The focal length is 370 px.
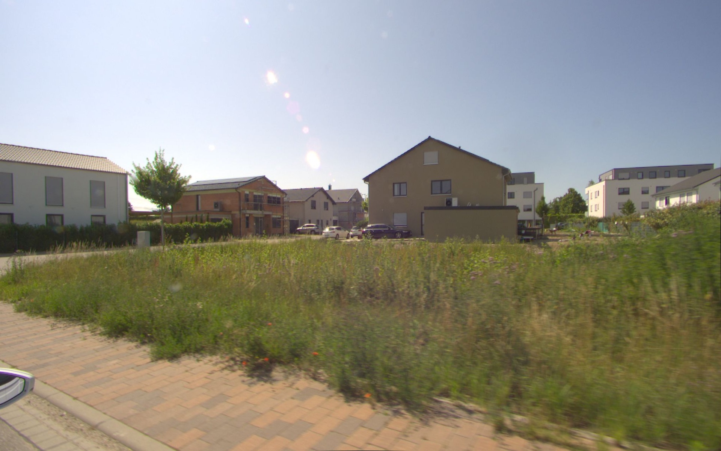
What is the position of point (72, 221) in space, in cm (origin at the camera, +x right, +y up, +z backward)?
(-2242, 80, -2864)

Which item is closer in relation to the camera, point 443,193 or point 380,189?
point 443,193

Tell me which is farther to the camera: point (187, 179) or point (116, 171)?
point (116, 171)

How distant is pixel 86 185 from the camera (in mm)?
29461

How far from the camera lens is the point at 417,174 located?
117ft

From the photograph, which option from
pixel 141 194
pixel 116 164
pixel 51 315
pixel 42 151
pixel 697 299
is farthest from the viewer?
pixel 116 164

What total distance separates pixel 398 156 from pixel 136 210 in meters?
24.6

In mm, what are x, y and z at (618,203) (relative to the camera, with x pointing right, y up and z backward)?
(52960, 5598, -75806)

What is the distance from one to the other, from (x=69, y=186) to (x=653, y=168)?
9347 centimetres

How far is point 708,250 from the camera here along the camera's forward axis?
4577 millimetres

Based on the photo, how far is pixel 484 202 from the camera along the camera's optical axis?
109 ft

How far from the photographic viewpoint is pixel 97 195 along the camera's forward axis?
3013 cm

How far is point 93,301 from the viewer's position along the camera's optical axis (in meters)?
6.50

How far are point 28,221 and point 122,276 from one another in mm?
26319

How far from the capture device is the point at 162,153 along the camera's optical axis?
926 inches

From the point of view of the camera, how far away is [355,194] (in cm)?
7829

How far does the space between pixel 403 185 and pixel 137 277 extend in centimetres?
3412

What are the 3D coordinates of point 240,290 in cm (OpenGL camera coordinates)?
(-229, -106, -698)

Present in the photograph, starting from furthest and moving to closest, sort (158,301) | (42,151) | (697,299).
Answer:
(42,151), (158,301), (697,299)

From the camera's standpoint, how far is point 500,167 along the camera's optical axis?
32.6 m

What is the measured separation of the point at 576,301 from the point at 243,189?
4536 cm

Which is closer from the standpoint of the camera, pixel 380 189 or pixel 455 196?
pixel 455 196

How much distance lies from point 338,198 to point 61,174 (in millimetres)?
51419
